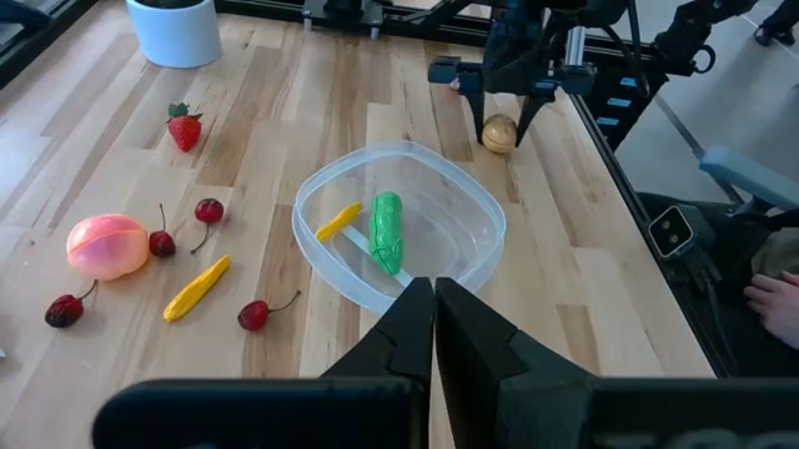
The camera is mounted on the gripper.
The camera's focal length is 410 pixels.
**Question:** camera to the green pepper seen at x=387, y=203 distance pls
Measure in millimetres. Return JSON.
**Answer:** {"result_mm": 392}

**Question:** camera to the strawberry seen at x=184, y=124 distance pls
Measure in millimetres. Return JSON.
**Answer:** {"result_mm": 421}

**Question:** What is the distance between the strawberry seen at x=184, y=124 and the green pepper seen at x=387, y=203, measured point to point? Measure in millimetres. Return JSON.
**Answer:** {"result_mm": 233}

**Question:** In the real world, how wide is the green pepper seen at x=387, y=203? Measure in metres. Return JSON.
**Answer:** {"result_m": 0.029}

